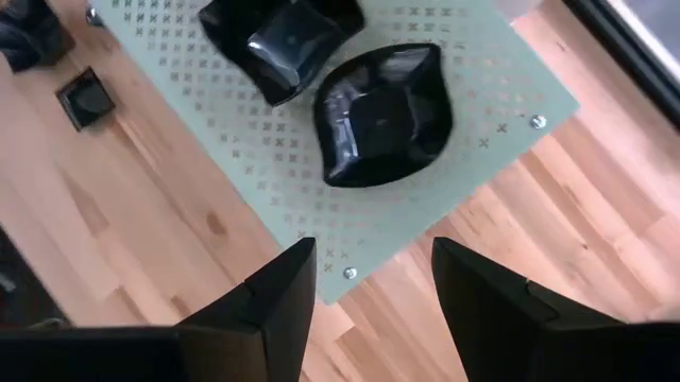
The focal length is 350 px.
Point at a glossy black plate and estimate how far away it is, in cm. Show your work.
Pixel: (384, 113)
Endpoints: (315, 127), (450, 104)
Span in the image = sqrt((450 - 315)^2 + (127 - 104)^2) = 137 px
Actual span: about 8.9 cm
Distance = focal length * actual span / span in the image = 350 * 8.9 / 137 = 22.7 cm
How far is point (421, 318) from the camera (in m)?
0.398
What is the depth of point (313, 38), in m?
0.242
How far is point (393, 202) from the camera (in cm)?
24.9
